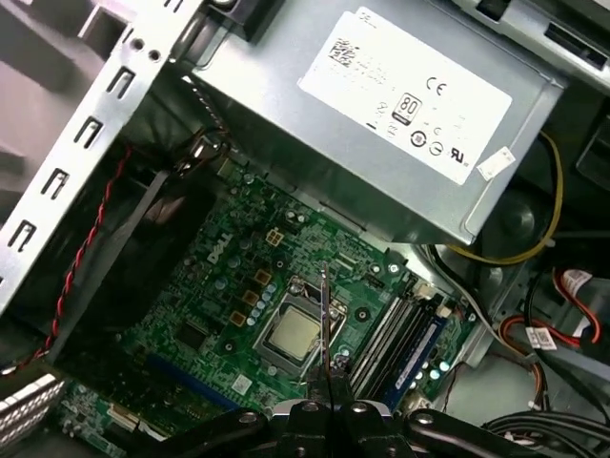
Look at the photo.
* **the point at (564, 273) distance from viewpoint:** 24.4 centimetres
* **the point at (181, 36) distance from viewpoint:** 14.3 centimetres
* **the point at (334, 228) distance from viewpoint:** 29.5 centimetres
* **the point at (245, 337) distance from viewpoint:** 29.1 centimetres
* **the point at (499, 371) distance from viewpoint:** 31.0 centimetres
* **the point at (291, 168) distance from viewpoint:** 23.1 centimetres
